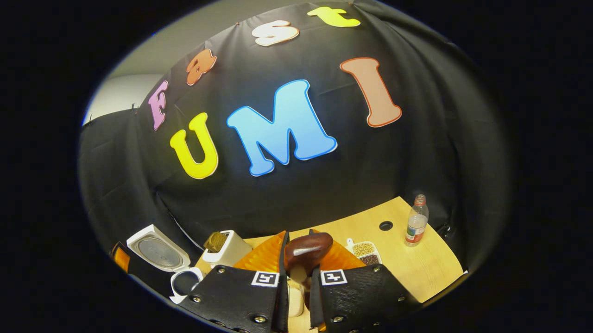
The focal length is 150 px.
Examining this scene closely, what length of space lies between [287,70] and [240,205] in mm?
646

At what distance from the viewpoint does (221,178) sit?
0.577 m

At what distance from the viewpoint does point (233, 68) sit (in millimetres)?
420

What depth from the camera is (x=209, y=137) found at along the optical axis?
52.5 centimetres

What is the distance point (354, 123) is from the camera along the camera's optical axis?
43.0 cm

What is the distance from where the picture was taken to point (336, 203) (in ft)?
1.803

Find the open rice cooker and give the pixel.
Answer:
[185, 280]

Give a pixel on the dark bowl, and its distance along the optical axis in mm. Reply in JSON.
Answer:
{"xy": [308, 246], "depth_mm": 82}

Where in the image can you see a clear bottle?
(416, 226)

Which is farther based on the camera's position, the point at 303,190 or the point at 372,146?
the point at 303,190

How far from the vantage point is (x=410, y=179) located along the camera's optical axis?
0.478 metres

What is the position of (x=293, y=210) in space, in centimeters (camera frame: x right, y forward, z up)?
(-2.1, 58.5, -19.2)

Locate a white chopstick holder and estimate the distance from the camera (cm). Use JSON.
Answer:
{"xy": [227, 247], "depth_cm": 44.2}

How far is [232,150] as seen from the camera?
530 millimetres

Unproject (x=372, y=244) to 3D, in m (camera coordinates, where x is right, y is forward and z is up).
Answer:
(0.241, 0.379, -0.277)

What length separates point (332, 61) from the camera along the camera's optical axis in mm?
364

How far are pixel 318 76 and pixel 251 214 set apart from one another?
680 millimetres

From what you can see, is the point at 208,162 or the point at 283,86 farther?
the point at 208,162

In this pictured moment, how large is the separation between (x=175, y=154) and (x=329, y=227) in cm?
83.3

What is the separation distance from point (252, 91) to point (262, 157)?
0.923 feet

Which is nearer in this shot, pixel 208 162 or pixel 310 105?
pixel 310 105
